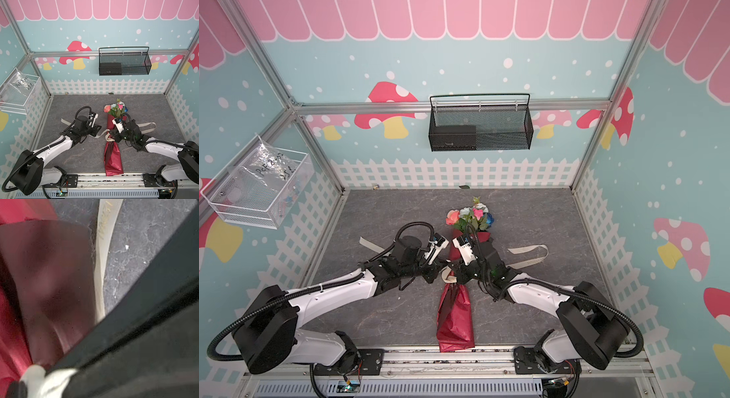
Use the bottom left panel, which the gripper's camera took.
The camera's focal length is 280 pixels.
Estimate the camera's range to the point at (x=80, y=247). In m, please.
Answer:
0.180
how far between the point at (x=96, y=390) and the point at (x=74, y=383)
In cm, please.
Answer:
0.7
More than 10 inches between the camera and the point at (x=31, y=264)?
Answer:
nope
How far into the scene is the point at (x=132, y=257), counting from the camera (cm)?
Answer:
27.6
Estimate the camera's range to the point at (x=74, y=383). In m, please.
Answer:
0.089
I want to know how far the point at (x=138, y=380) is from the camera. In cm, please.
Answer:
8.0
